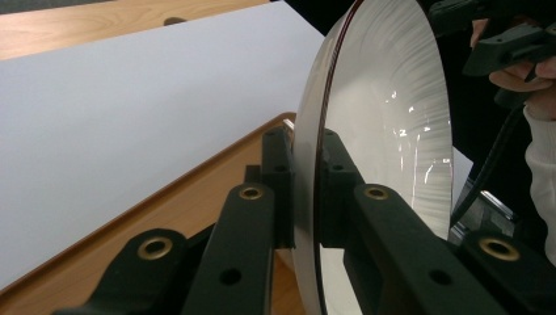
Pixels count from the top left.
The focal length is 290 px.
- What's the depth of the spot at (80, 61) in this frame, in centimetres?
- around 34 cm
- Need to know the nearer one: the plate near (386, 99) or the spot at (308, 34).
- the plate near (386, 99)
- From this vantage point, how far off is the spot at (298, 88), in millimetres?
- around 458 mm
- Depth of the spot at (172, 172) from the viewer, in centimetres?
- around 30 cm
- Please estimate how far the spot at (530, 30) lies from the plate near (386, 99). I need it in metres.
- around 0.12 m
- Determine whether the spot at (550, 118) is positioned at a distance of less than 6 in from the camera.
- no
